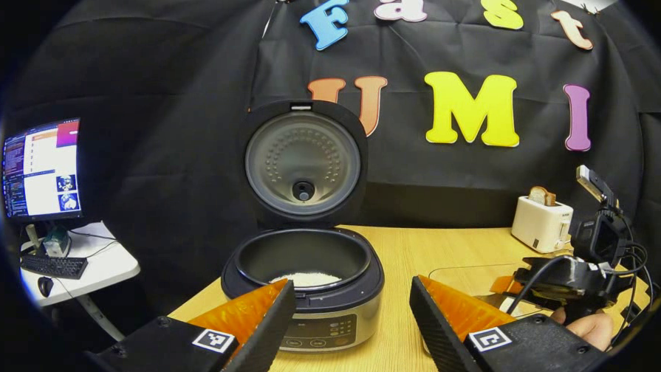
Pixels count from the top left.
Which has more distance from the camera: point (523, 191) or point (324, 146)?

point (523, 191)

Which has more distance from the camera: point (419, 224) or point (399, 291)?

point (419, 224)

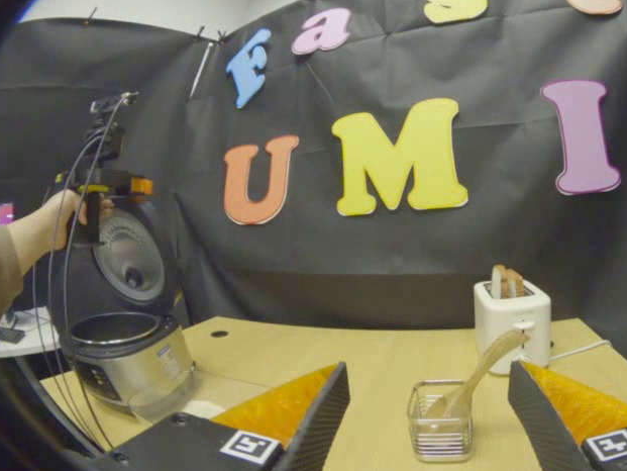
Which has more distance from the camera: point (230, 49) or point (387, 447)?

point (230, 49)

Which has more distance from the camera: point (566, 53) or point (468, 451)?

point (566, 53)

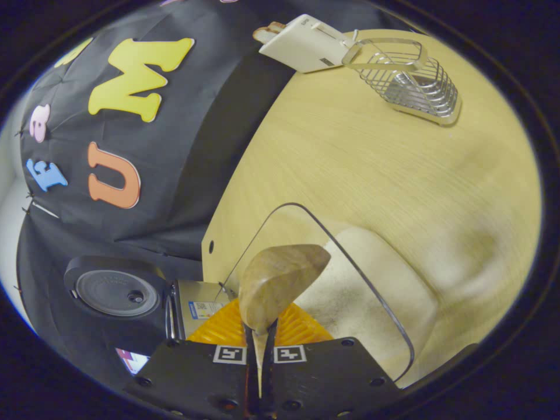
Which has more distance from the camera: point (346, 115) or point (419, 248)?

point (346, 115)

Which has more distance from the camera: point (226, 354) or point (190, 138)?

point (190, 138)

